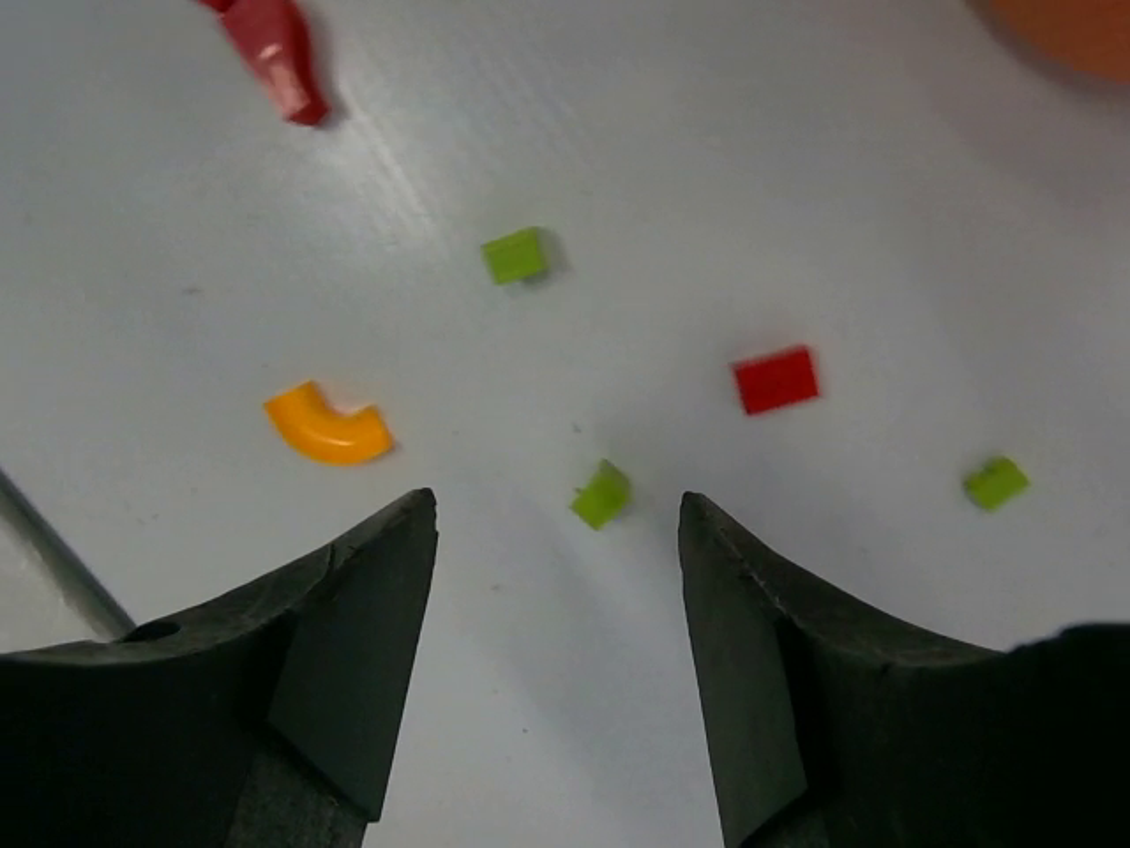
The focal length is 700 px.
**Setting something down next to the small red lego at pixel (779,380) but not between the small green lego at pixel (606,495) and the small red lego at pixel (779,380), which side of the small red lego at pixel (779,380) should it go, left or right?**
Right.

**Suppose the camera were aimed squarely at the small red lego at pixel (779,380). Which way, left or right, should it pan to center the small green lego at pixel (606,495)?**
Left.

